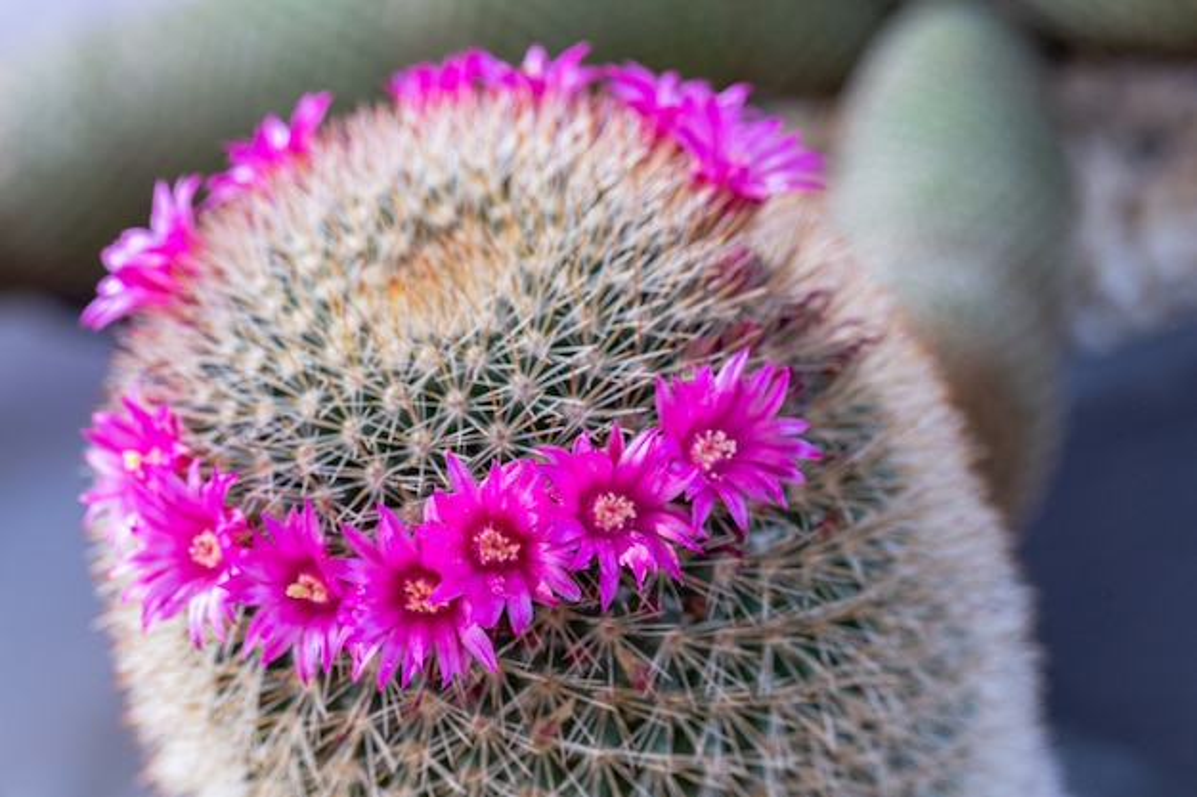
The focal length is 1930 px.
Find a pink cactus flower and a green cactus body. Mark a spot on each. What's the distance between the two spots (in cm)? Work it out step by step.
Pink cactus flower: at (622, 505), depth ≈ 19.1 cm
Green cactus body: at (536, 354), depth ≈ 20.4 cm
Difference in the image plane ≈ 1.8 cm
Depth difference = 20.4 − 19.1 = 1.3 cm
Straight-line distance = √(difference in the image plane² + depth difference²) = √(1.8² + 1.3²) = 2.2 cm
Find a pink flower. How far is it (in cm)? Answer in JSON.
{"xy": [406, 608], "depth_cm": 19.2}
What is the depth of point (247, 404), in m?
0.213
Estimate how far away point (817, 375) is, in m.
0.220
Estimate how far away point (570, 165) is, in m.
0.228
